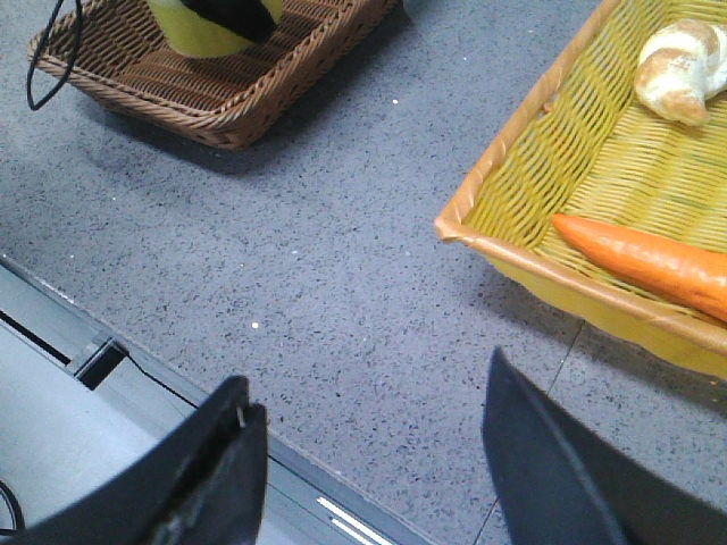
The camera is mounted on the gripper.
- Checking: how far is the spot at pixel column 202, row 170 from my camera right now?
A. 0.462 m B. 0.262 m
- A
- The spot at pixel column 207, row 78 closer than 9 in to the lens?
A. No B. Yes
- A
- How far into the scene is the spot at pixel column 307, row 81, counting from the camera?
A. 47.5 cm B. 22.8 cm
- A
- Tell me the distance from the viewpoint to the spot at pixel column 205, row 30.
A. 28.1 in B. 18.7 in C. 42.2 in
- B
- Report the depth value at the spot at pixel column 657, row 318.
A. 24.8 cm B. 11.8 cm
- A
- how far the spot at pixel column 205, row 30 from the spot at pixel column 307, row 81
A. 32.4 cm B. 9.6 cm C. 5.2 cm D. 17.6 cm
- B
